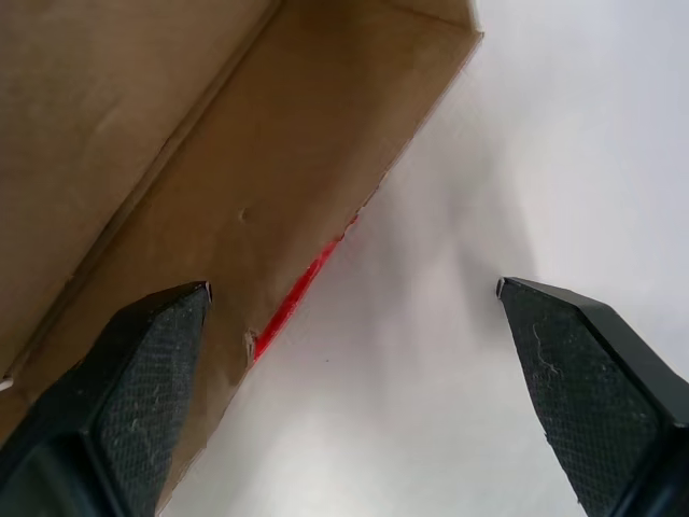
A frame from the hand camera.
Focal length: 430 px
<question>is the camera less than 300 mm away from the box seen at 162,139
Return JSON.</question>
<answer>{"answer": true}</answer>
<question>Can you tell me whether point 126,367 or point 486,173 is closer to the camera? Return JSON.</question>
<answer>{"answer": "point 126,367"}</answer>
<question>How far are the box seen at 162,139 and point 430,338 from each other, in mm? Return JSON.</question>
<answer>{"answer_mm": 90}</answer>
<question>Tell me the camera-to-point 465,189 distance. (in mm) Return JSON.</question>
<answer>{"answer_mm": 114}</answer>
